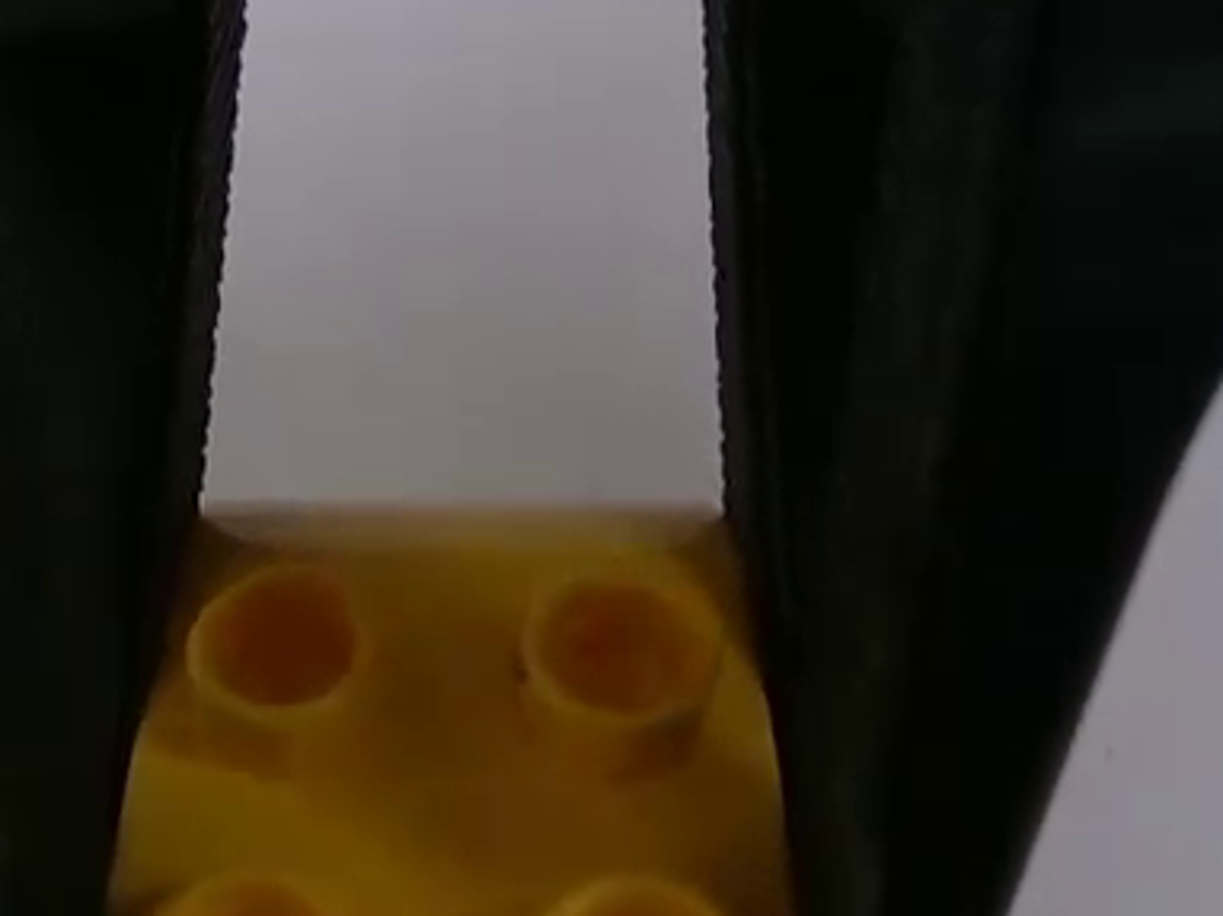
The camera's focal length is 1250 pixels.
> For a two-finger grasp, how wide is the rounded yellow block at (617, 652) (cm)?
approximately 1.0 centimeters
> what is distance of the rounded yellow block at (617, 652) to the camera
I need it in cm.
approximately 7.0 centimeters
